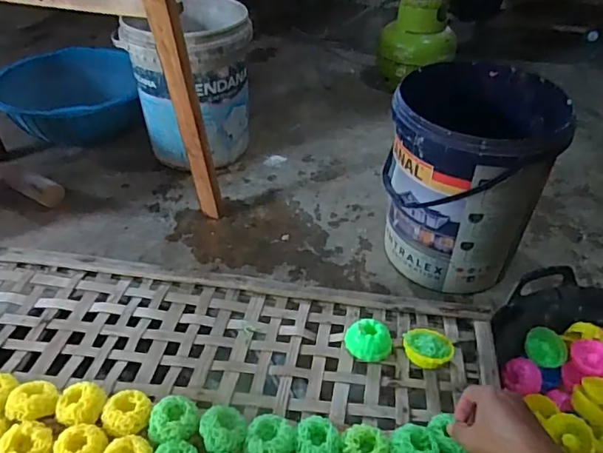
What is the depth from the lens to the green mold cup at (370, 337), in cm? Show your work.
Edge pixels: (343, 340), (392, 340)
True size across the line of sight: about 6.3 cm
Apparent size = 392 - 343 = 49 px
Focal length: about 520 px
Distance = focal length * true size / apparent size = 520 * 6.3 / 49 = 66.9 cm
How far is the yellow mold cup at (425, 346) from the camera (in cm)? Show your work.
Edge pixels: (403, 348), (454, 348)
True size across the line of sight: about 6.5 cm
Apparent size = 454 - 403 = 51 px
Distance = focal length * true size / apparent size = 520 * 6.5 / 51 = 66.3 cm
